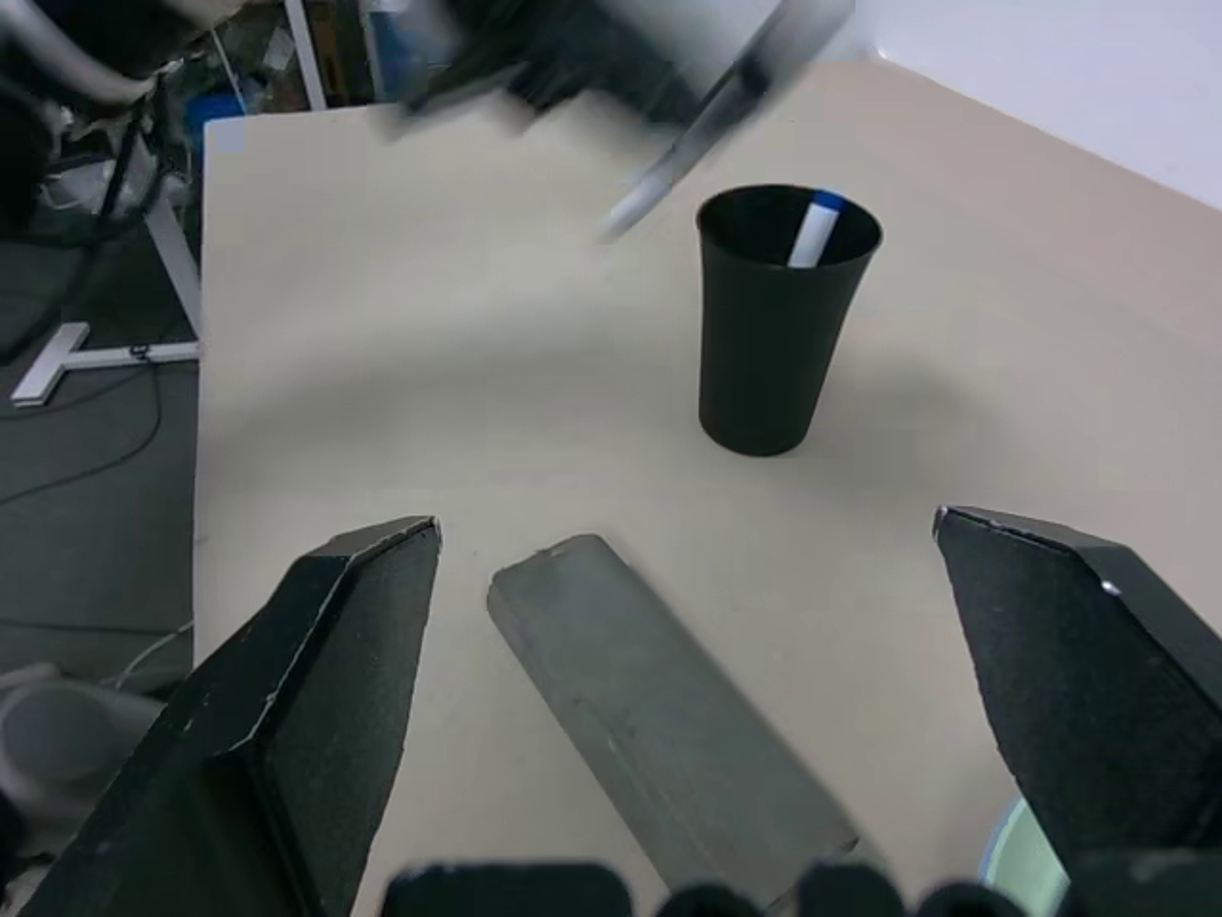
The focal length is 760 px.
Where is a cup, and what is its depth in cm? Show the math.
Location: (770, 333)
Endpoints: (708, 435), (805, 188)
Size in pixels = sqrt((805 - 708)**2 + (435 - 188)**2) = 265 px
Actual size ~ 12.3 cm
Distance = focal length * actual size / size in pixels = 760 * 12.3 / 265 = 35.3 cm
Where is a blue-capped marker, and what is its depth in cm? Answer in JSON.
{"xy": [818, 228], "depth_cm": 33.0}
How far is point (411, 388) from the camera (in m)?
0.406
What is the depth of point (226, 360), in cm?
43.3
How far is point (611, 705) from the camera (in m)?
0.266
